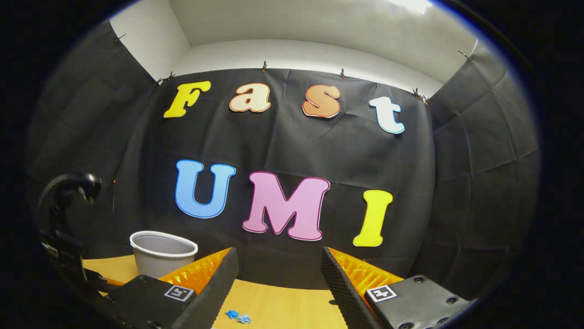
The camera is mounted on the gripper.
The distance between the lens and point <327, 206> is 0.693m.
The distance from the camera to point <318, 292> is 0.580m.
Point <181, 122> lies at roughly 0.805m from the camera.
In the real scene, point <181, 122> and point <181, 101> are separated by 0.194m, point to point.
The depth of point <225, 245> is 0.646m.
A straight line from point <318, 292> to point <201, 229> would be 0.637m long.
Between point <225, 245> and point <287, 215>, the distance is 0.321m.
